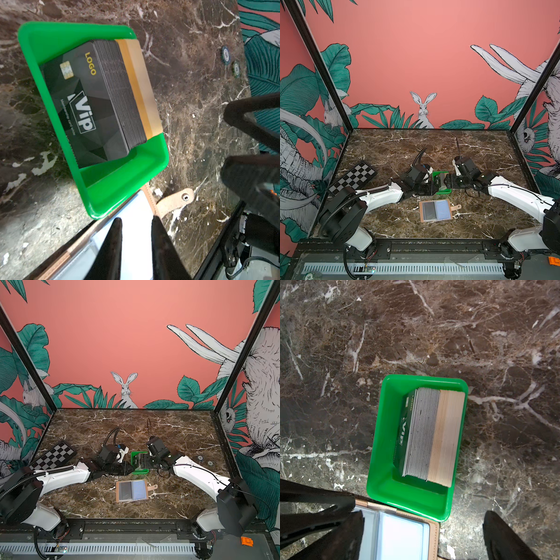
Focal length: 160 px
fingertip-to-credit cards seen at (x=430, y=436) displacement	right 0.010 m, up 0.009 m, forward 0.076 m
